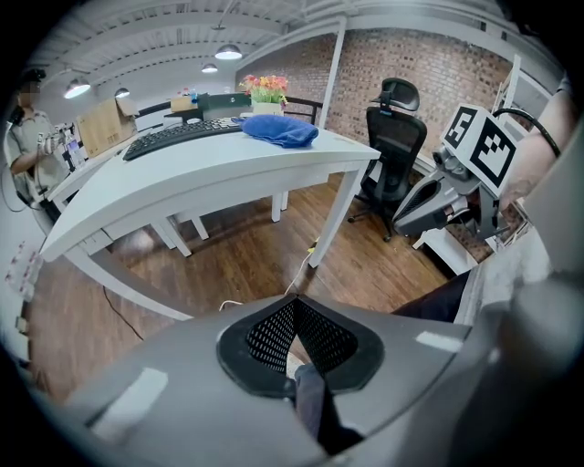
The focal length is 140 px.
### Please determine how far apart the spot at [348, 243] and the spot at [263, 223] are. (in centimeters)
72 centimetres

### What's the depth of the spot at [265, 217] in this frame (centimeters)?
117 centimetres

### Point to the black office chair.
[394, 138]

